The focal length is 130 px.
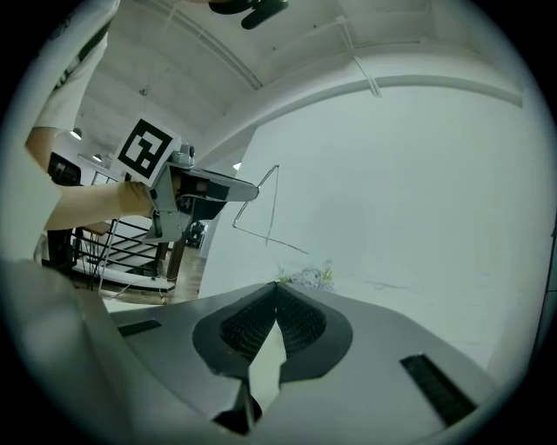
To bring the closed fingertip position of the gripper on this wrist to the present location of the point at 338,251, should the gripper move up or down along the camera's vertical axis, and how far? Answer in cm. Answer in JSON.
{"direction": "down", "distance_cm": 5.1}

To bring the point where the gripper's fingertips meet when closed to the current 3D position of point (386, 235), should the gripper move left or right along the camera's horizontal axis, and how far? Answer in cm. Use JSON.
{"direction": "right", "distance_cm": 33.6}

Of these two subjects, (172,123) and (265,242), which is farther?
(172,123)

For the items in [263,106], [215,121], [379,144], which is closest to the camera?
[379,144]

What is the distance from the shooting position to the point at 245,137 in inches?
51.32

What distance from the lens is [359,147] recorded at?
0.482 m

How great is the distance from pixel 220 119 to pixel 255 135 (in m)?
2.250

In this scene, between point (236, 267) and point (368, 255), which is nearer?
point (368, 255)

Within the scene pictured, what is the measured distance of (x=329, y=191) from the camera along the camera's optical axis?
501 millimetres

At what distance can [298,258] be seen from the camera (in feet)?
1.574

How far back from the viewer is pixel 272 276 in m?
0.513

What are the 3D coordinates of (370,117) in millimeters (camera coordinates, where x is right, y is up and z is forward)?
(468, 522, 488)

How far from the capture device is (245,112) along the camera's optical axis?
1.519m

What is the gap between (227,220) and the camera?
0.862 metres

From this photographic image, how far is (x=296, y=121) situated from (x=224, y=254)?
1042 millimetres

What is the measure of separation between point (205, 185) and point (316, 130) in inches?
30.74

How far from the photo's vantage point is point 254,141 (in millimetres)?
1070

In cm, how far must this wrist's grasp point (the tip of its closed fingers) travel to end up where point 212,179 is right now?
13.5

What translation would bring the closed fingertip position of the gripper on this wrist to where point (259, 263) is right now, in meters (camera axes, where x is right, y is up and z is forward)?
(-0.077, -0.146, 0.470)

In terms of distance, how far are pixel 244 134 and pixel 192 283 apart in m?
2.483

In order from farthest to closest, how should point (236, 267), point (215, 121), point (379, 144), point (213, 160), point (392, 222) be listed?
point (215, 121) → point (213, 160) → point (236, 267) → point (379, 144) → point (392, 222)

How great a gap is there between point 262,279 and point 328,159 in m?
0.616

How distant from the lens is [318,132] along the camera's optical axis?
656mm

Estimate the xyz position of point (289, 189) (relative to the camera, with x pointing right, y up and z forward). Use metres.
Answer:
(0.053, 0.147, 0.631)

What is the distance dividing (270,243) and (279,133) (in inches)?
32.11

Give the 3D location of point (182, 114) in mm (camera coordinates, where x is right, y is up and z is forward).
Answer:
(-2374, 2622, 2288)
